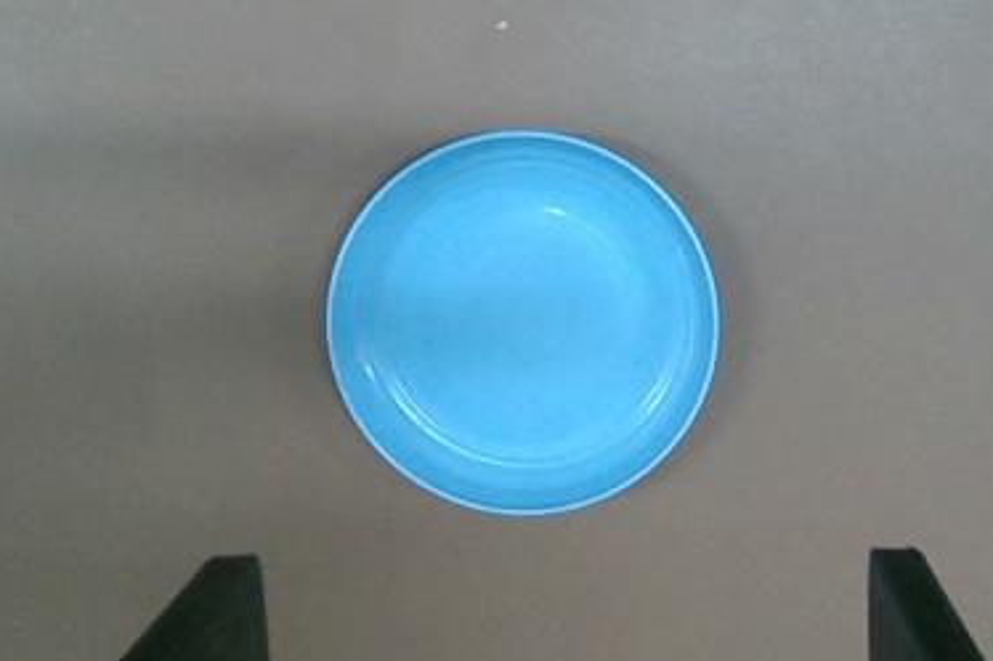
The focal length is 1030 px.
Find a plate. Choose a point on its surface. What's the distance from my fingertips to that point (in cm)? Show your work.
Where the fingertips would meet: pixel (567, 569), depth ≈ 16.4 cm
Plate: pixel (527, 290), depth ≈ 53.4 cm
Ahead = object depth - fingertip depth = 53.4 - 16.4 = 37.0 cm
Right of the fingertips ≈ -4.5 cm
Down from the fingertips ≈ -1.0 cm
Total distance = √(ahead² + right² + down²) = √(37.0² + (-4.5)² + (-1.0)²) = 37.3 cm
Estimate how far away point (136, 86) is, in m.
0.528
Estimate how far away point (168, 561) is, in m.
0.553
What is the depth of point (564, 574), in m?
0.557
